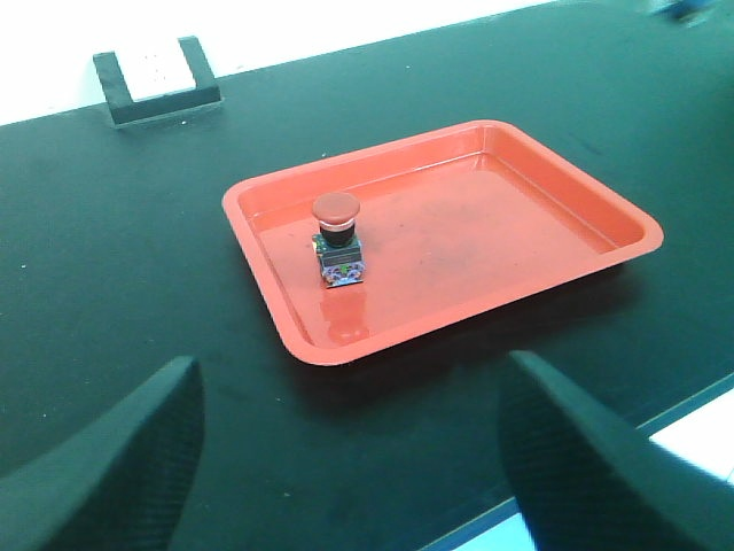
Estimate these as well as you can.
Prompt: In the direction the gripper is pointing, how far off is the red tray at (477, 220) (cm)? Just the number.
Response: 41.7

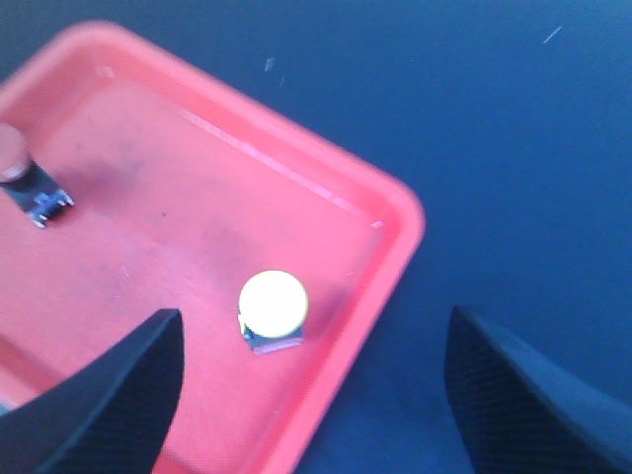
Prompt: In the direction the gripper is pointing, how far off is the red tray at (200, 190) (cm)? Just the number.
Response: 28.0

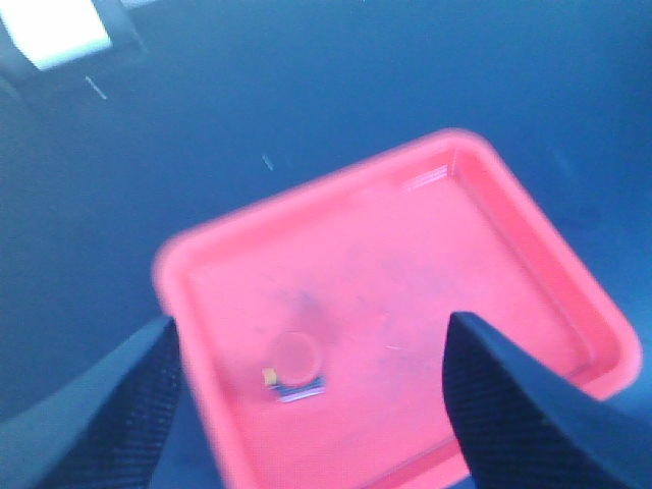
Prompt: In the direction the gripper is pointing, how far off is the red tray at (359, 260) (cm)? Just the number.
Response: 32.7

